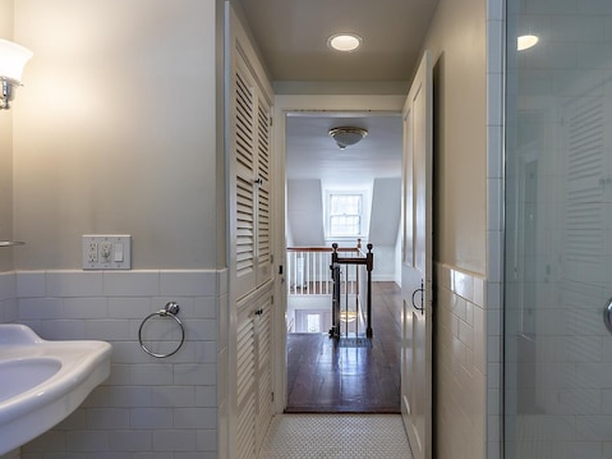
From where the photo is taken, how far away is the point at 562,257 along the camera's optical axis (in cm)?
108

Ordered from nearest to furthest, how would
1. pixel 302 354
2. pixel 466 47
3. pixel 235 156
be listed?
pixel 466 47 → pixel 235 156 → pixel 302 354

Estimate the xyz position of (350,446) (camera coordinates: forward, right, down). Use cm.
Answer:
(209, 26, 122)

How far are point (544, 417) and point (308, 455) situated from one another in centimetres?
135

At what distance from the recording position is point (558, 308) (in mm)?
1089

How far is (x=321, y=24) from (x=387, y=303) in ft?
16.1

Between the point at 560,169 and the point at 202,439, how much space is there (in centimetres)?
152

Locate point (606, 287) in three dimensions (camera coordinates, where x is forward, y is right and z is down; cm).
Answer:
(103, 88, 17)

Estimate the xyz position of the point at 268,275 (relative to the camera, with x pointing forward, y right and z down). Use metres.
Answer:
(2.36, -0.22, 0.28)

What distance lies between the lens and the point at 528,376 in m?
1.10

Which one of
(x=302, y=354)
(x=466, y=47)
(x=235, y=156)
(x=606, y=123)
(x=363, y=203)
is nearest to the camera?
(x=606, y=123)

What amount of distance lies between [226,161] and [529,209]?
108 cm

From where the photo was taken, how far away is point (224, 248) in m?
1.50

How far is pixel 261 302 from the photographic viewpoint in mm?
2127

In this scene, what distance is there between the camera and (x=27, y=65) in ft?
4.87

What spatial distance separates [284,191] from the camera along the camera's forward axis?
8.36 ft

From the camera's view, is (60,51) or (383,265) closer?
(60,51)

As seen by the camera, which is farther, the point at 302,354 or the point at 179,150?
the point at 302,354

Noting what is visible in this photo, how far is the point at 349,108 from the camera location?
2438 mm

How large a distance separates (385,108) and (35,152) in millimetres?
1846

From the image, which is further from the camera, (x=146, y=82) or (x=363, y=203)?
(x=363, y=203)

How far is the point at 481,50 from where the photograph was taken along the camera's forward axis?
1167mm

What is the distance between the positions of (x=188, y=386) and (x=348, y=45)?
1.78 meters
